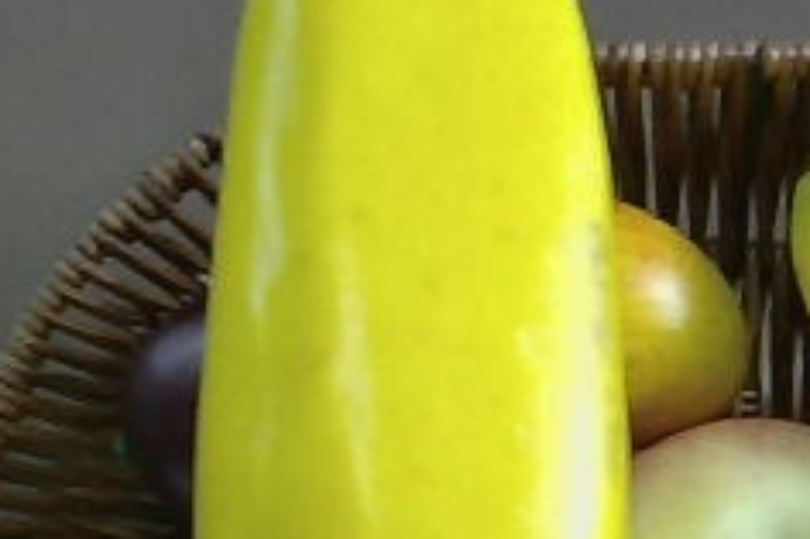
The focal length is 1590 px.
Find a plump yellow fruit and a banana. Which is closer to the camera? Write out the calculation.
Plump yellow fruit: pixel (684, 331), depth ~ 29.2 cm
Banana: pixel (410, 523), depth ~ 12.1 cm
Depths: 12.1 < 29.2
Answer: banana
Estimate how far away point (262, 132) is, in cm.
14.1
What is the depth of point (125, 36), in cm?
38.1
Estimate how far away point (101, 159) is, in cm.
38.0
